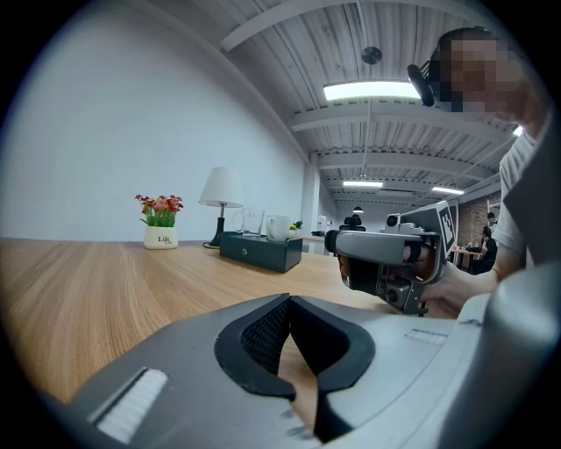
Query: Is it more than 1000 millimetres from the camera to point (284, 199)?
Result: Yep
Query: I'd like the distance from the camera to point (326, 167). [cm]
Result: Approx. 319.7 centimetres
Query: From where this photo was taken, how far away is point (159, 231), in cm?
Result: Approx. 35.7 centimetres
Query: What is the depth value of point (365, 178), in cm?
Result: Approx. 364.2 centimetres
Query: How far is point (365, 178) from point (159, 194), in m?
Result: Approx. 4.738 metres
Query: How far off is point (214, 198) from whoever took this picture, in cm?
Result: Approx. 51.7 centimetres
